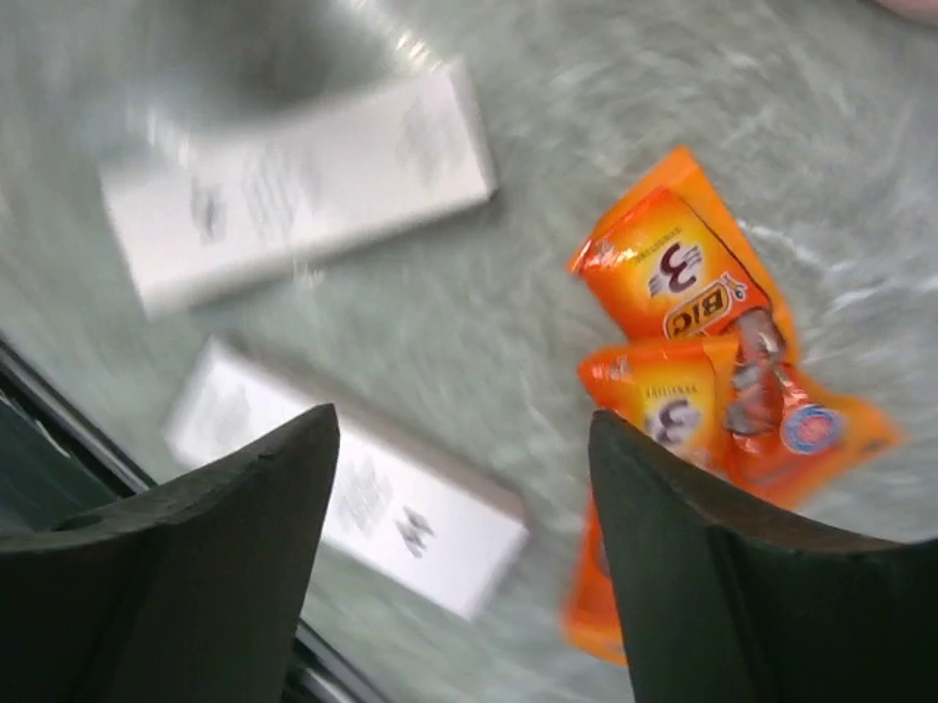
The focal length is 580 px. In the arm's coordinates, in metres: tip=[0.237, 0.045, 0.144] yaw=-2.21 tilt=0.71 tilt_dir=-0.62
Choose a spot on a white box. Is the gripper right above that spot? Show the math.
White box: at (415, 513)
Spot straight below the gripper: (477, 341)
Offset right in the picture ≈ -0.028 m
Offset up in the picture ≈ -0.075 m
Picture right, in the arm's axes = (cos(yaw), sin(yaw)) = (cos(-2.21), sin(-2.21)) = (-0.597, -0.803)
Picture up, in the arm's axes = (-sin(yaw), cos(yaw)) = (0.803, -0.597)
Move = offset right × picture right + offset up × picture up = -0.028 × (-0.597, -0.803) + (-0.075) × (0.803, -0.597) = (-0.044, 0.067) m
Target = tip + move = (0.237, 0.045) + (-0.044, 0.067) = (0.193, 0.112) m
Distance to move = √((-0.044)² + 0.067²) = 0.080 m
Lined up (within 0.02 m)? 0.080 ≥ 0.02, so no
